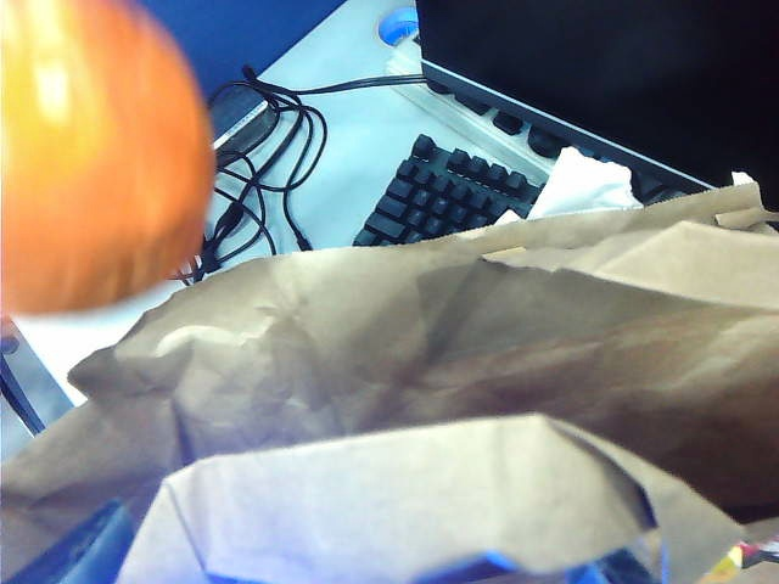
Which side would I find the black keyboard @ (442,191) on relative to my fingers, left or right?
The answer is right.
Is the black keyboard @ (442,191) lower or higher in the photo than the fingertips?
The black keyboard @ (442,191) is higher in the photo.
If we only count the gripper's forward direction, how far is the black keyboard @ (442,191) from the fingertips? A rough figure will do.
Around 16 inches forward.
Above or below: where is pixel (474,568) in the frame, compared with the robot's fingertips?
Pixel (474,568) appears below the robot's fingertips in the frame.
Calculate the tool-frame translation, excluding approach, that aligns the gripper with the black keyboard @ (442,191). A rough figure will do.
Go 2 inches right and 4 inches down.
